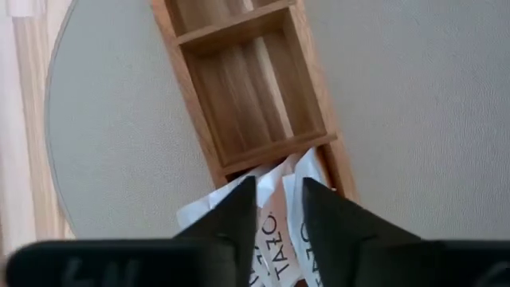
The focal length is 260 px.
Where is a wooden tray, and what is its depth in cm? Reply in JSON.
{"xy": [240, 42], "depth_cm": 17.6}
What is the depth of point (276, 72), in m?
0.18
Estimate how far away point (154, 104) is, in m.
0.19
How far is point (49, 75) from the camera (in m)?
0.19
